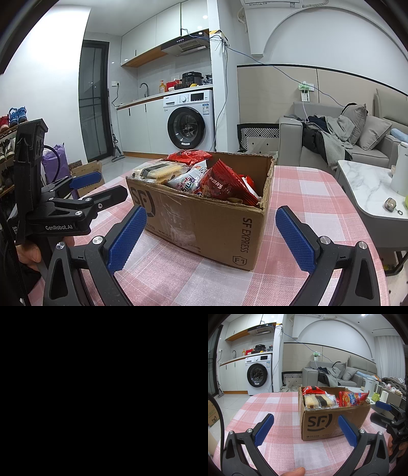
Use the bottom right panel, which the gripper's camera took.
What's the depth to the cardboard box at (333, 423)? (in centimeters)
20.4 cm
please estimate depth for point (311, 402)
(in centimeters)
20.2 cm
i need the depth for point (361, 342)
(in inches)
96.9 in
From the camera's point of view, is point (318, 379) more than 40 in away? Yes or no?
yes
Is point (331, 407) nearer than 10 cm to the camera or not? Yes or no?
no
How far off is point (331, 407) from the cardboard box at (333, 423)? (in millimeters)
54 mm
